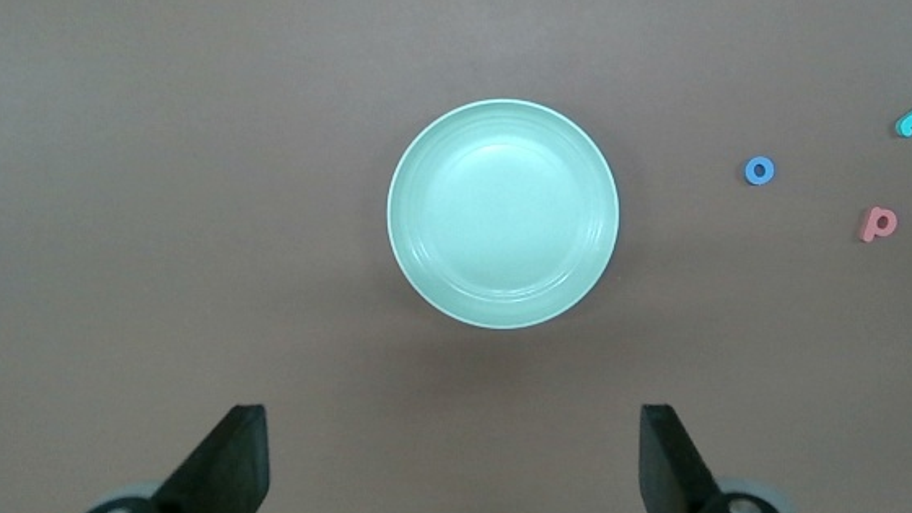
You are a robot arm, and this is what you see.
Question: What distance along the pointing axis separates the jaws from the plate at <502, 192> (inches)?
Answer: Roughly 15.6 in.

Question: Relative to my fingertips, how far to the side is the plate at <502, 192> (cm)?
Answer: 1.6 cm to the right.

